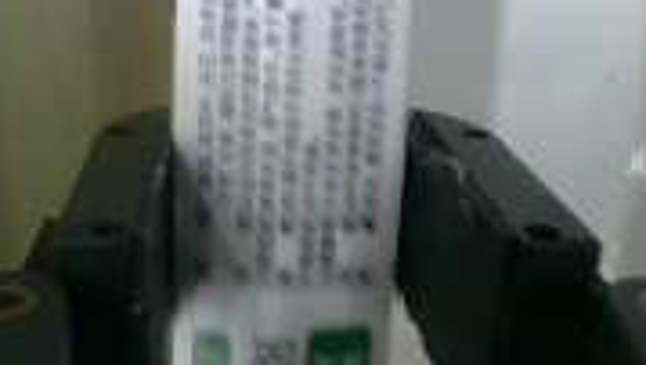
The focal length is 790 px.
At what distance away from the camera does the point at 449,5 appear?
186mm

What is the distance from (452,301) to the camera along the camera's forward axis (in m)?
0.088

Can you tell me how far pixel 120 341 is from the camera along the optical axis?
0.076 m

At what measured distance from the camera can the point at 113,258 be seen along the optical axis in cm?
7.4

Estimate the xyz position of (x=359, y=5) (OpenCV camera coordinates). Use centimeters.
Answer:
(0.3, -1.8, 8.0)

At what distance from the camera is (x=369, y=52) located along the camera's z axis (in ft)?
0.268

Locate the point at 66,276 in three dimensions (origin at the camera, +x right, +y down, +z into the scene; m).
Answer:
(-0.025, 0.009, 0.074)

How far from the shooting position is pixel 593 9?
0.188m

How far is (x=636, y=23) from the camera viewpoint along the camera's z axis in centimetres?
18.9

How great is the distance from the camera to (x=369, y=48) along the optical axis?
0.081 m

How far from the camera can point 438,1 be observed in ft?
0.610

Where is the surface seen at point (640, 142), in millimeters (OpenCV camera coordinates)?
(74, -10, 197)
